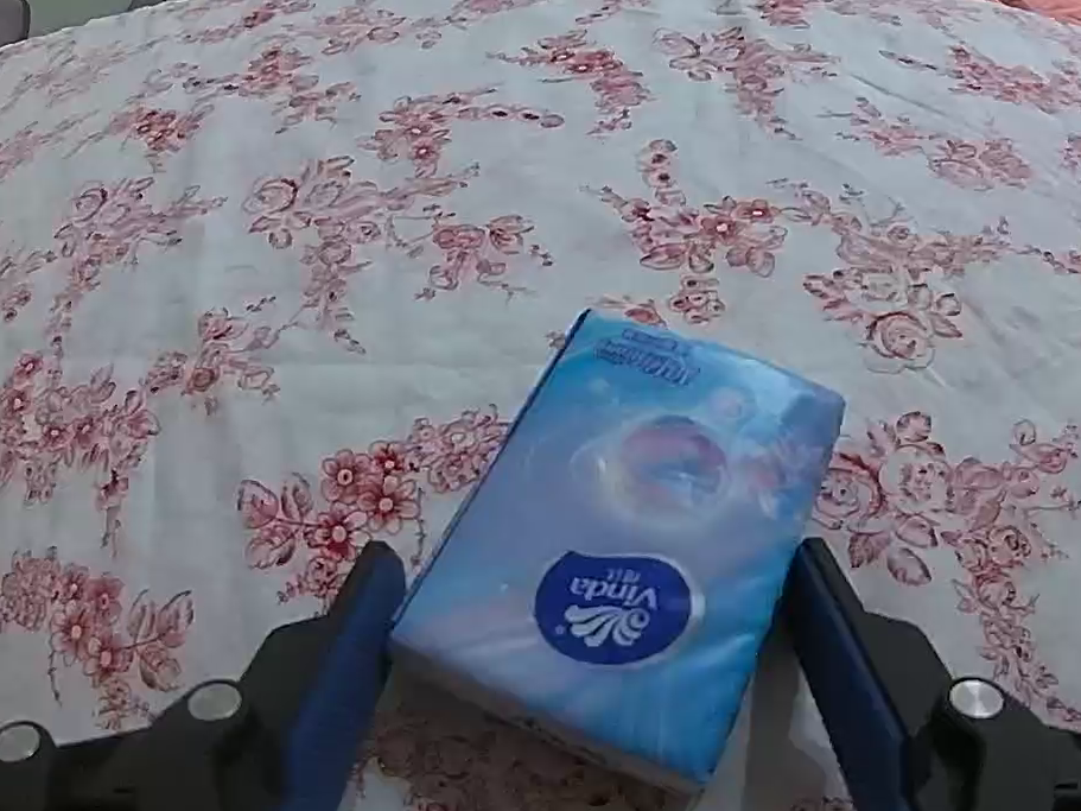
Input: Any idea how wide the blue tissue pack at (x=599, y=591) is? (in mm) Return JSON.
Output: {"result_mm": 49}
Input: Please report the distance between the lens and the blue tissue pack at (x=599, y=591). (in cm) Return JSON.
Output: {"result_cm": 10}
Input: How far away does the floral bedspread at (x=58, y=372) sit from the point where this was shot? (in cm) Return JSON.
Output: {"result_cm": 15}
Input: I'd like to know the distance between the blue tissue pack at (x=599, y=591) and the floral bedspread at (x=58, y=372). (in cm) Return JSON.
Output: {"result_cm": 15}
